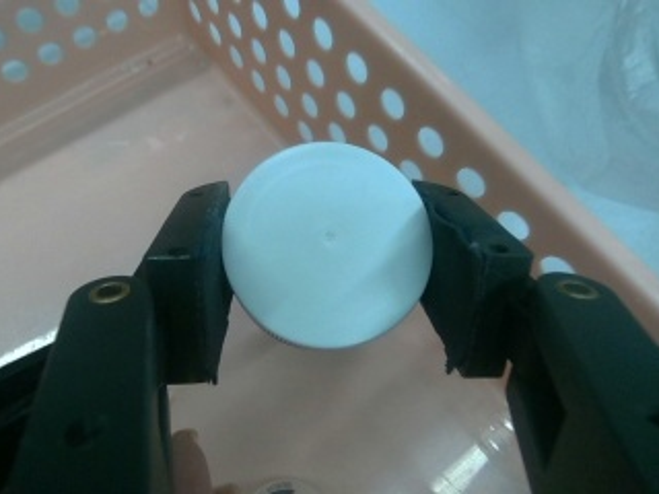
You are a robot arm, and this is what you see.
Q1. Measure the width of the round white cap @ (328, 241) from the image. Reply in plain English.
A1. 3.8 cm

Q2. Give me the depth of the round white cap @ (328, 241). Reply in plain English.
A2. Its depth is about 7.8 cm.

